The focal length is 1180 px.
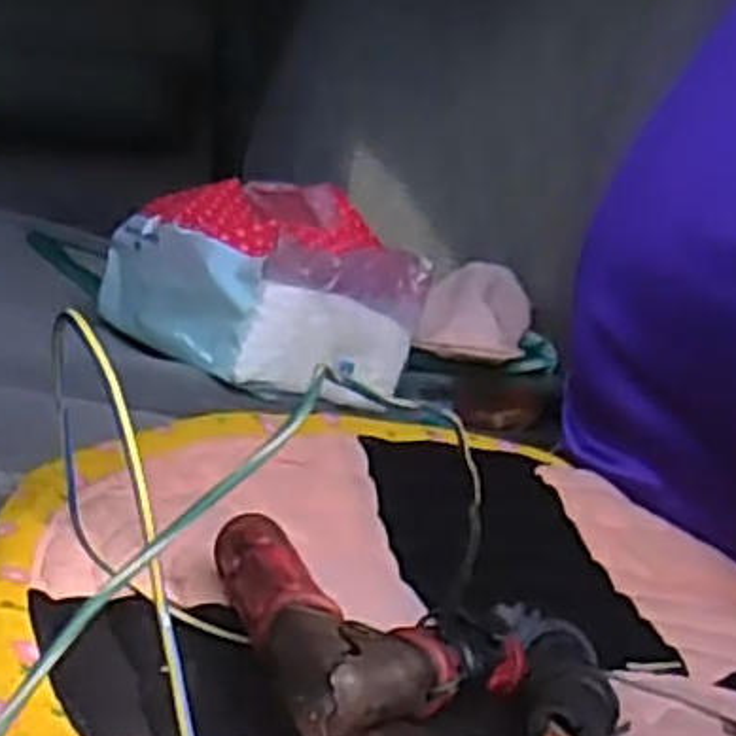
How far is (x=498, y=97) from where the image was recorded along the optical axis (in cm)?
93.4

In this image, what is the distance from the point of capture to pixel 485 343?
0.705 m

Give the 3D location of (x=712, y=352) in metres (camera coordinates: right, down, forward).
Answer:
(0.146, -0.006, 0.511)

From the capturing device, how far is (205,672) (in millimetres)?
291

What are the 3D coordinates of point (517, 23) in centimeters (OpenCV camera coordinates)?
(11.4, -26.4, 92.4)

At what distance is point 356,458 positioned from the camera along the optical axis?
0.542 m

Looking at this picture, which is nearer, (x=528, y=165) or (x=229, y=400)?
(x=229, y=400)

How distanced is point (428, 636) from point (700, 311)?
272 millimetres

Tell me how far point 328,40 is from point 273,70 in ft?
0.342

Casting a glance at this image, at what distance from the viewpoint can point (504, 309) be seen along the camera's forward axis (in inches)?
29.94

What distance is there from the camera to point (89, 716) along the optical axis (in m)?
0.259

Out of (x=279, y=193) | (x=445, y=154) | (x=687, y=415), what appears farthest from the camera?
(x=445, y=154)

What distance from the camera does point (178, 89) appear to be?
1.347 m

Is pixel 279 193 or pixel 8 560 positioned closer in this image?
pixel 8 560

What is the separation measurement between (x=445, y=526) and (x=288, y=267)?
0.155 metres

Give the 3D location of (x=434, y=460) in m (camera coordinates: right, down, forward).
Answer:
(0.033, 0.046, 0.587)

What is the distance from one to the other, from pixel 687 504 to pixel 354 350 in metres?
0.193

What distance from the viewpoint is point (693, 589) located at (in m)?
0.514

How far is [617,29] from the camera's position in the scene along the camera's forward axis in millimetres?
804

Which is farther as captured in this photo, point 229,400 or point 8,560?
point 229,400

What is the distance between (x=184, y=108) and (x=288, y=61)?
14.2 centimetres

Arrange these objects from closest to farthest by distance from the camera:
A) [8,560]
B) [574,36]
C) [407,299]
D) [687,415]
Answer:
[8,560] < [687,415] < [407,299] < [574,36]

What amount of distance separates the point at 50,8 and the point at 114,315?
668mm
